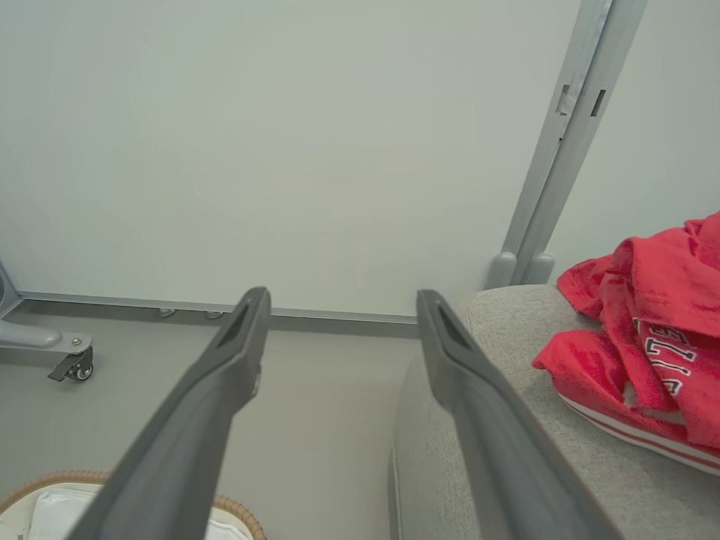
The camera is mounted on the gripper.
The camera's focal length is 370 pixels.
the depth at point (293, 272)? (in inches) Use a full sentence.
From the viewpoint of this photo, point (293, 272) is 26.8 in away.
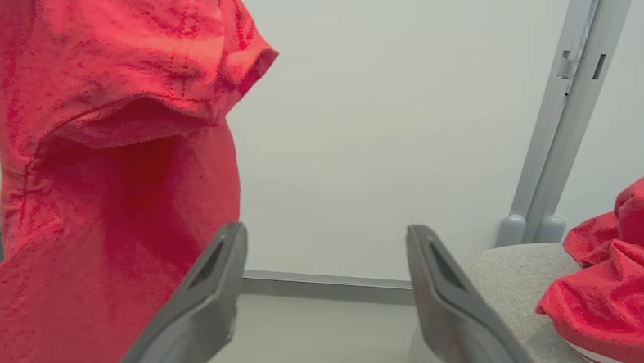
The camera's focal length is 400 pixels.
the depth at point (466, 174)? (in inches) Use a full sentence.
From the viewpoint of this photo, point (466, 174) is 26.3 in away.
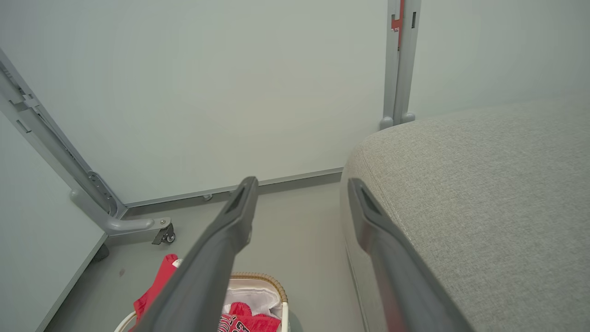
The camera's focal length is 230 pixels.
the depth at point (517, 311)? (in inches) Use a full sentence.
From the viewpoint of this photo, point (517, 311) is 6.2 in away.
